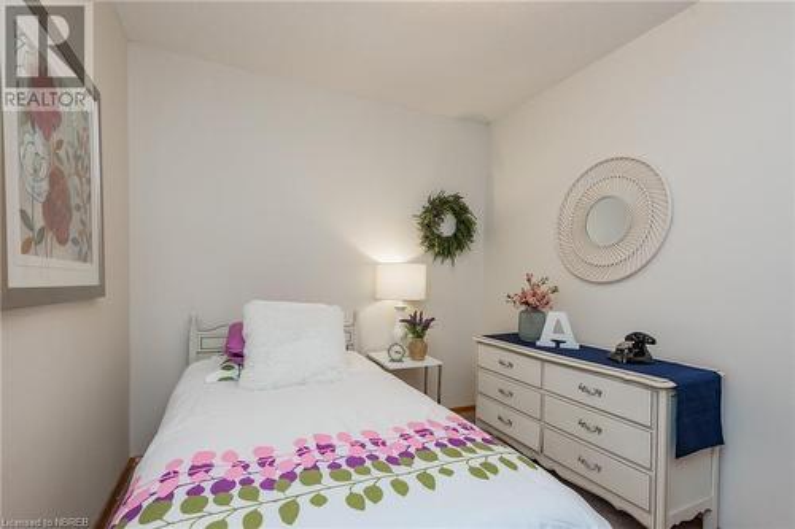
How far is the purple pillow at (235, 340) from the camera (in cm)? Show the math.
Endpoints: (237, 321), (235, 363)
Physical size ~ 25.1 cm
Size in pixels = sqrt((237 - 235)**2 + (363 - 321)**2) = 42 px
Focal length ~ 380 px
Depth = focal length * physical size / size in pixels = 380 * 25.1 / 42 = 227.1 cm
